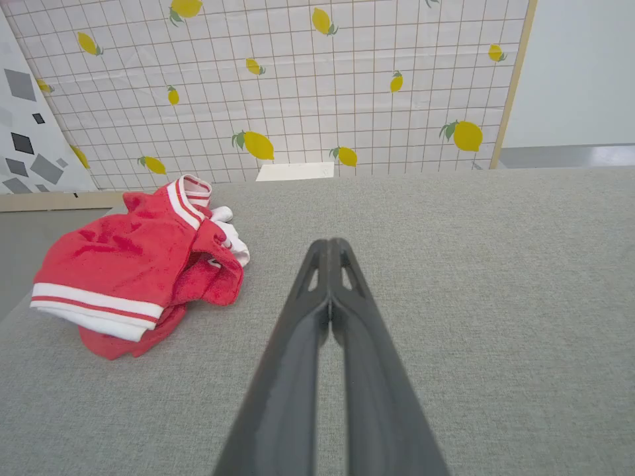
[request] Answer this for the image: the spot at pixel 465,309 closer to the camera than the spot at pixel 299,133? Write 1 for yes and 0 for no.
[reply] 1
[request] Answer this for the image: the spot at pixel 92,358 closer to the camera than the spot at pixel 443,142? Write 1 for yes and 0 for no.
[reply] 1
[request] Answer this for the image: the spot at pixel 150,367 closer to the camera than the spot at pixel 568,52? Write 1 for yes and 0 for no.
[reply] 1
